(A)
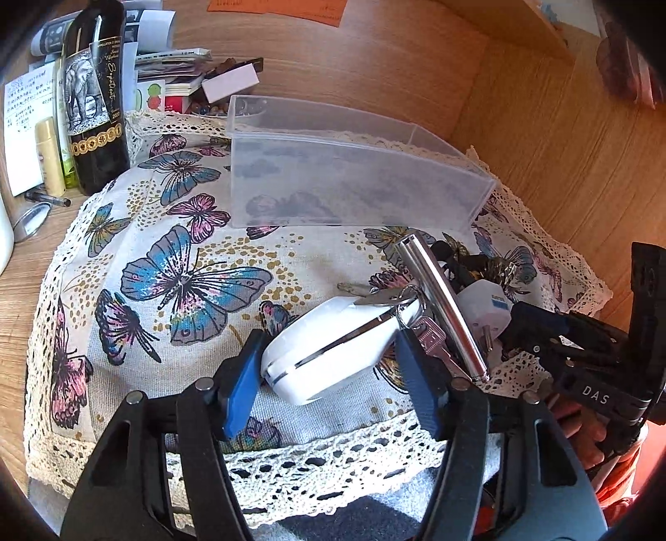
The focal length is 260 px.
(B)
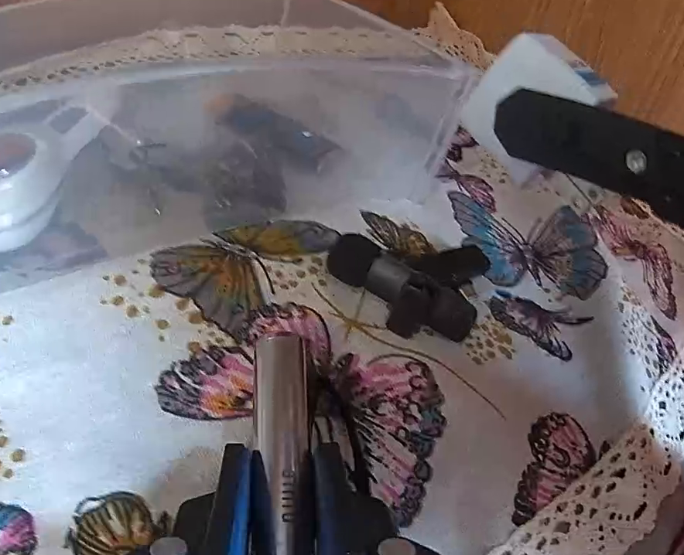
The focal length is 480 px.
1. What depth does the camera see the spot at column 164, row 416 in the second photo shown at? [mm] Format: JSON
{"result_mm": 125}
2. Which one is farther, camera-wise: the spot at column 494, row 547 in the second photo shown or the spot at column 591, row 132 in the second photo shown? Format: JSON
{"result": "spot at column 494, row 547 in the second photo shown"}
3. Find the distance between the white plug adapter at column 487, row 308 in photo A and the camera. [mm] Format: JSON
{"result_mm": 138}
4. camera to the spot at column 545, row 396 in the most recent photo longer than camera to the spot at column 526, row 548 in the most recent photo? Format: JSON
{"result": true}
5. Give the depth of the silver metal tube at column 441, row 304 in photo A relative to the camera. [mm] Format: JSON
{"result_mm": 107}
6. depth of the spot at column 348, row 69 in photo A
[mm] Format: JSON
{"result_mm": 333}
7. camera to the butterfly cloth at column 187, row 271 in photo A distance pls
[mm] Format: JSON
{"result_mm": 140}
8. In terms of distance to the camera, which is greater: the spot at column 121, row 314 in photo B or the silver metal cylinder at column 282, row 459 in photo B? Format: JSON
{"result": "spot at column 121, row 314 in photo B"}
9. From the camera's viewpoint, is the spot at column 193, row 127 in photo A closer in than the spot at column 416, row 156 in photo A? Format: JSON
{"result": false}
